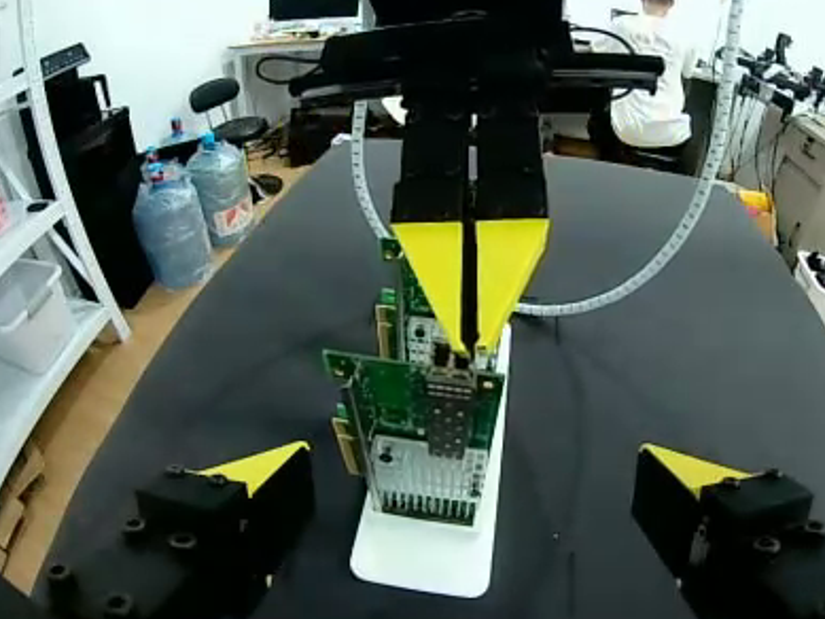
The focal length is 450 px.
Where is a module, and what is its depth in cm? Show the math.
Location: (420, 403)
Endpoints: (325, 362), (501, 400)
Size in pixels = √((501 - 325)² + (400 - 362)²) = 180 px
Real size ≈ 6.5 cm
Depth = focal length × real size / size in pixels = 450 × 6.5 / 180 = 16.2 cm
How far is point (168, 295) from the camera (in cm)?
146.2
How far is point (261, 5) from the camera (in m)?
2.216
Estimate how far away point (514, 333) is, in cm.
38.1
